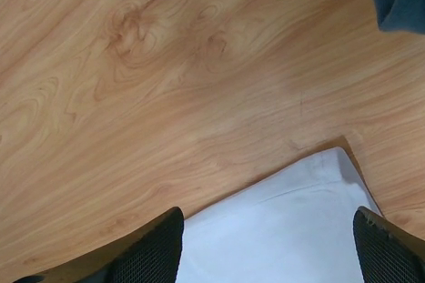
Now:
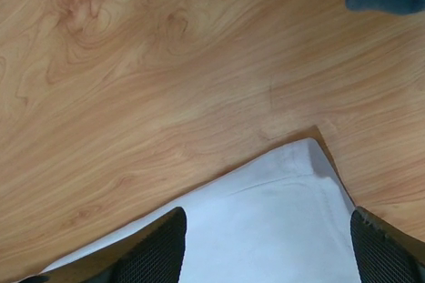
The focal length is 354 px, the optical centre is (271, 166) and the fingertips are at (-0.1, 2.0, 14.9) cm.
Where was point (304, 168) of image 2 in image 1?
[333, 174]
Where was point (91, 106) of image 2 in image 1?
[133, 121]
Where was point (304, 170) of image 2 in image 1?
[333, 177]
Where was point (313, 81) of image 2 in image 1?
[341, 94]
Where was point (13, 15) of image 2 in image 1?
[68, 40]
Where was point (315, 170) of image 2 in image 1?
[343, 177]
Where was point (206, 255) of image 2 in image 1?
[235, 261]
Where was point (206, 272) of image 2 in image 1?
[234, 278]
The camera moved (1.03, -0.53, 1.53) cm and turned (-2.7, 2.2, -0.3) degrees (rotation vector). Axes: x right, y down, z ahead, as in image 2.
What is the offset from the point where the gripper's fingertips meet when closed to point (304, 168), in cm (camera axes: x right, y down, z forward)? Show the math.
Same point in image 1: (333, 174)
Lens distortion: small
With the camera's turn undone = (333, 174) rotated by (2.7, -2.2, 0.3) degrees = (319, 158)
Parallax in x = 319 - 304 = 15 px
Pixels from centre = 319 - 271 = 48 px
Depth = (focal length * move right - pixels from centre * move ahead) / parallax = (354 * 1.03 - 48 * 1.53) / 15 = (364.62 - 73.44) / 15 = 291.18 / 15 = 19.4 cm
Right of the camera = (x - centre x) * depth / focal length = (304 - 271) * 19.4 / 354 = 1.8 cm
Down from the camera = (y - centre y) * depth / focal length = (168 - 166) * 19.4 / 354 = 0.1 cm
Offset = (right, down, depth) - fingertips = (1.8, 0.1, 19.4) - (-0.1, 2.0, 14.9) = (1.9, -1.9, 4.5) cm
If I closed now, would that point be between the fingertips? no
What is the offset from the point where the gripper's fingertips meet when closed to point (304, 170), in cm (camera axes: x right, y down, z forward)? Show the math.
Same point in image 1: (333, 177)
Lens distortion: small
With the camera's turn undone = (333, 177) rotated by (2.7, -2.2, 0.3) degrees = (319, 161)
Parallax in x = 319 - 304 = 15 px
Pixels from centre = 319 - 271 = 48 px
Depth = (focal length * move right - pixels from centre * move ahead) / parallax = (354 * 1.03 - 48 * 1.53) / 15 = (364.62 - 73.44) / 15 = 291.18 / 15 = 19.4 cm
Right of the camera = (x - centre x) * depth / focal length = (304 - 271) * 19.4 / 354 = 1.8 cm
Down from the camera = (y - centre y) * depth / focal length = (170 - 166) * 19.4 / 354 = 0.2 cm
Offset = (right, down, depth) - fingertips = (1.8, 0.2, 19.4) - (-0.1, 2.0, 14.9) = (1.9, -1.8, 4.5) cm
If I closed now, would that point be between the fingertips? no
